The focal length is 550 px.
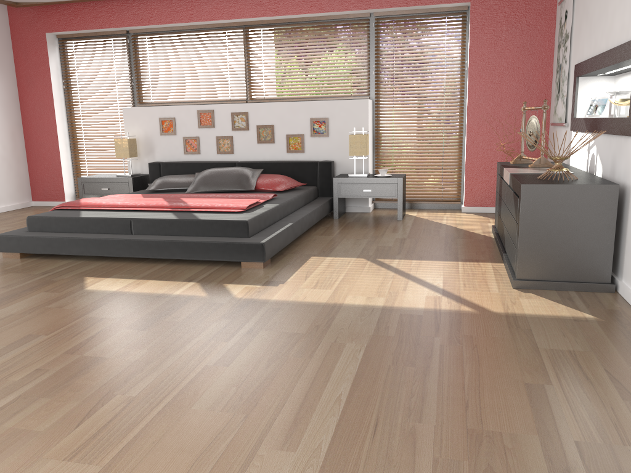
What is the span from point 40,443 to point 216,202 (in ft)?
9.36

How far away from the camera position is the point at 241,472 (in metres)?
1.56

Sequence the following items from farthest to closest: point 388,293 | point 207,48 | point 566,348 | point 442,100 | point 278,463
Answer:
point 207,48, point 442,100, point 388,293, point 566,348, point 278,463

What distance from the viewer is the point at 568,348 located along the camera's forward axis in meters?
2.34

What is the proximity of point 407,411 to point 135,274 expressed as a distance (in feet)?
7.82

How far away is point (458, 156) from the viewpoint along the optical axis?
5873 millimetres

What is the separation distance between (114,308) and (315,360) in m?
1.32

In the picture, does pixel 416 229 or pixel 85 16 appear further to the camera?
pixel 85 16

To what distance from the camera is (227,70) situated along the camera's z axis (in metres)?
6.31

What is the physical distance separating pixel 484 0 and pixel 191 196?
3.42m

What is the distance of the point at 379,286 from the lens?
3288mm

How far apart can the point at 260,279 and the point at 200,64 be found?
3.85 meters

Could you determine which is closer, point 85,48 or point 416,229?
point 416,229

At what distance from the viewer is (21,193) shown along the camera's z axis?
6894 millimetres

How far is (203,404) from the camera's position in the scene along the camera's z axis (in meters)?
1.94

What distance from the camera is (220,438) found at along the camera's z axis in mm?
1731

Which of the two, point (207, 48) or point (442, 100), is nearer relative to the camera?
point (442, 100)

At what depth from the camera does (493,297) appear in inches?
119

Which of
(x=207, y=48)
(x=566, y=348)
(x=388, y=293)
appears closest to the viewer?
(x=566, y=348)

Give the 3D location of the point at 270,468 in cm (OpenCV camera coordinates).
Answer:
(-13, 67, 157)

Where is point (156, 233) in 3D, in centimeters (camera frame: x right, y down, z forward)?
(-117, -2, 403)

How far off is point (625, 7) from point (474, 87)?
2.41 metres

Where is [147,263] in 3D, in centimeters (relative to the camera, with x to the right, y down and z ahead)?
(-121, 20, 395)
